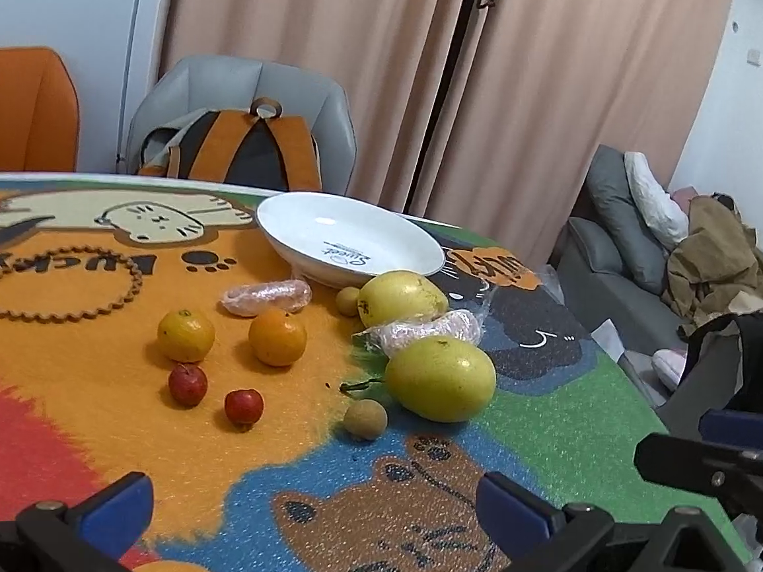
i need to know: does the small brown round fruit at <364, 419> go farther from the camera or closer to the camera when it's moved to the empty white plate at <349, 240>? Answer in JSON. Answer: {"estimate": "farther"}
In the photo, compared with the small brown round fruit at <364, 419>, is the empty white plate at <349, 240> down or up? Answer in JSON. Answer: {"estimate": "up"}
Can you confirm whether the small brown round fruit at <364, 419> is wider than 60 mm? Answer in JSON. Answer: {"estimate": false}
